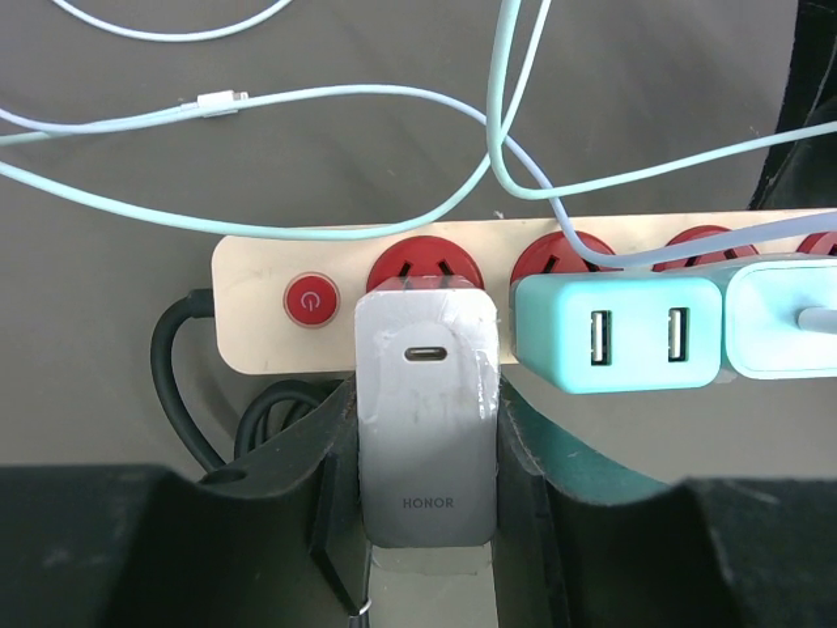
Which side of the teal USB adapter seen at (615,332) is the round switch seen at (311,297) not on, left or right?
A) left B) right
B)
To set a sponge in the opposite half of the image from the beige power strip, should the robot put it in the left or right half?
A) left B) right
B)
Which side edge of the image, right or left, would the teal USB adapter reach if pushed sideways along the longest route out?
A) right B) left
B)
